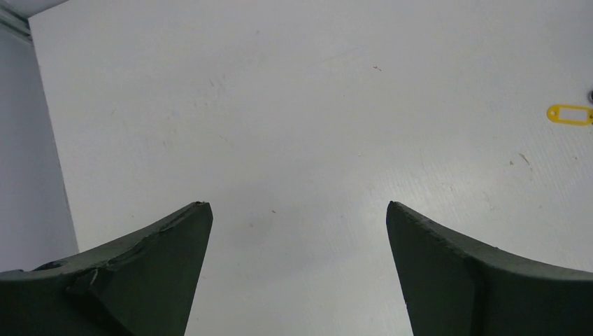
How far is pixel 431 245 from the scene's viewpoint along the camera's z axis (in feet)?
0.318

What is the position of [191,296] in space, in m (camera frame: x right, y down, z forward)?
(-0.045, 0.052, 0.125)

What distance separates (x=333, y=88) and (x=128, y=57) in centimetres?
32.7

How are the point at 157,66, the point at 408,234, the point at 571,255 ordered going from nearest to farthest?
the point at 408,234 → the point at 571,255 → the point at 157,66

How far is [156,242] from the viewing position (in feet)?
0.310

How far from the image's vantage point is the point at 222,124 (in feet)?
1.416

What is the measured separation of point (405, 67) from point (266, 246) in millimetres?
297

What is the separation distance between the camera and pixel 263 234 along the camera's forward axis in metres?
0.409

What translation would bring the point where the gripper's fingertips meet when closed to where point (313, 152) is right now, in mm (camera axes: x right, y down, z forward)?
(18, -42, 255)

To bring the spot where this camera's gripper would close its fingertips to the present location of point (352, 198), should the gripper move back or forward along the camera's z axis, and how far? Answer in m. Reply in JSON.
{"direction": "forward", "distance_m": 0.241}

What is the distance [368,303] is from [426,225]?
0.309 metres

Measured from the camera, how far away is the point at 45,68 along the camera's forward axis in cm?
50.1

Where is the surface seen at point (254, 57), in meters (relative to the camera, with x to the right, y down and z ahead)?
(-0.065, -0.162, 0.430)

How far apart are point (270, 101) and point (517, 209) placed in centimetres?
33.6

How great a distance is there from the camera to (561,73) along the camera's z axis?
356 millimetres

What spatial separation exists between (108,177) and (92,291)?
47.0 cm

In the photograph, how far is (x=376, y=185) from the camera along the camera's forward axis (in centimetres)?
38.6

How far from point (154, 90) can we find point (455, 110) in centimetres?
42.4

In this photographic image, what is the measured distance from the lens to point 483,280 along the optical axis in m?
0.070

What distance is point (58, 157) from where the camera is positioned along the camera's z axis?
1.585 ft

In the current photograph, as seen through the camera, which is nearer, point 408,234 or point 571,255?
point 408,234

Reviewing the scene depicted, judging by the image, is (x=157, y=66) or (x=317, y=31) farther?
(x=157, y=66)

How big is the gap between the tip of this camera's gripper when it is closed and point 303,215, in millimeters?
254

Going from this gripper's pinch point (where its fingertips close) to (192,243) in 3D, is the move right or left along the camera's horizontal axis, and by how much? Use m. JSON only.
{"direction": "left", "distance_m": 0.043}

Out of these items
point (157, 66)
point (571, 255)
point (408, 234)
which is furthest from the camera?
point (157, 66)

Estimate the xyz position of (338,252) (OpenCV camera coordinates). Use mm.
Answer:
(48, 104, 388)
